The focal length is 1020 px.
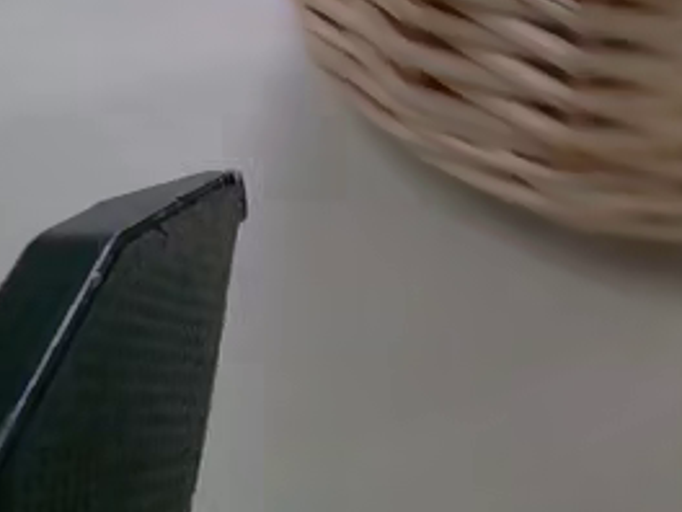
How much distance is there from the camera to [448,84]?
193 millimetres

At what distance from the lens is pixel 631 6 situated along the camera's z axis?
0.532 ft

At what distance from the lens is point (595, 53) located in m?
0.171

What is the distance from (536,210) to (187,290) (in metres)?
0.119

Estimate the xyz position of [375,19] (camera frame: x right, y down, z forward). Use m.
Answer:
(0.007, -0.047, 0.202)

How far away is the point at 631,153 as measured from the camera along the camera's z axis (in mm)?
182

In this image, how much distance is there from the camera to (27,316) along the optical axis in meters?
0.072

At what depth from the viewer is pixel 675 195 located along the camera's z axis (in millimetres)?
184

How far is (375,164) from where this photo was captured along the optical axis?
0.228 meters

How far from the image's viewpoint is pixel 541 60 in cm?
17.8

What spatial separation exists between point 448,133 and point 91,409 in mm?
138

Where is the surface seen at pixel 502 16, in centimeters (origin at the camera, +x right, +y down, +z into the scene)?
(2.8, -4.2, 17.6)

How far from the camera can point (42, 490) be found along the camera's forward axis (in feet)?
0.219

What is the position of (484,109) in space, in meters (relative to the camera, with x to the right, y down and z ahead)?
(0.027, -0.028, 0.191)
